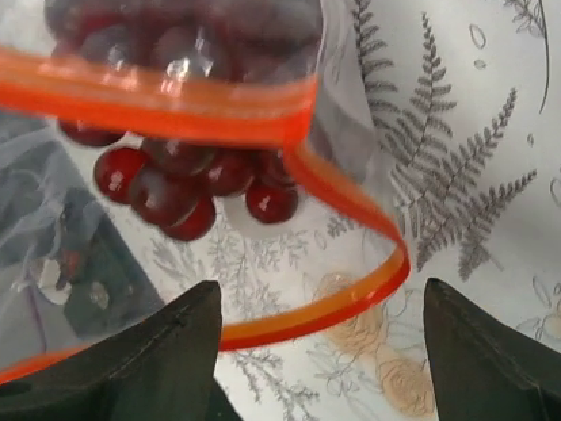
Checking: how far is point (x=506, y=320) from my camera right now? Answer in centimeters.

19 cm from the camera.

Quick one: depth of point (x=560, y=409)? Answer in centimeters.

Somewhere near 6 cm.

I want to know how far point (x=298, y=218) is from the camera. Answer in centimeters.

Somewhere near 25 cm.

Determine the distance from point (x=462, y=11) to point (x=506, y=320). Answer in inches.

Around 4 in.

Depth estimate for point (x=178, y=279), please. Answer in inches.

It's 13 in away.

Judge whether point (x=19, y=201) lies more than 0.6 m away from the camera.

no

